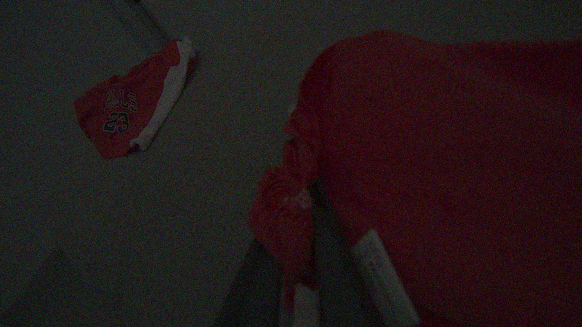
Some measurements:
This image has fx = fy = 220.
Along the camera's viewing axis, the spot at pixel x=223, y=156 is 20 centimetres out.
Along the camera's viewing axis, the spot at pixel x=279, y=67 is 25 centimetres out.
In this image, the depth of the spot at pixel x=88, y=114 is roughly 32 centimetres.
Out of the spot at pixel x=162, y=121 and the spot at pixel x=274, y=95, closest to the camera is the spot at pixel x=274, y=95.
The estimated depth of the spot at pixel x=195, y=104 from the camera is 28 centimetres.
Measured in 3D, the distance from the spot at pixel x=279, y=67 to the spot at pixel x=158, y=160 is 17 centimetres.
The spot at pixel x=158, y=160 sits 25 centimetres from the camera.
